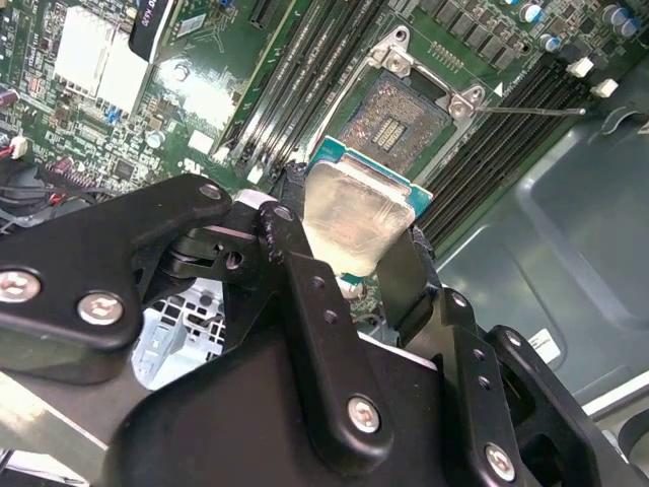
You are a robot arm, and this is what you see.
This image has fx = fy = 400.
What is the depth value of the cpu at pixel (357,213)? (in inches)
5.7 in
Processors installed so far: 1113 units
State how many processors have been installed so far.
So far, 1113 units have been installed.
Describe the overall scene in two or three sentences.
A black robotic gripper is holding a processor with a metal lid over a green computer motherboard. The board has an open socket with a metal frame, flanked by rows of long dark memory slots. A gray metal surface is visible to the right.
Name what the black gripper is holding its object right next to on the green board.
An open processor socket.
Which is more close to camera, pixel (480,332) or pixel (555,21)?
pixel (480,332)
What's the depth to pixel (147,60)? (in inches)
6.4 in
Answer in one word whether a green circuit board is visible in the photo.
Yes
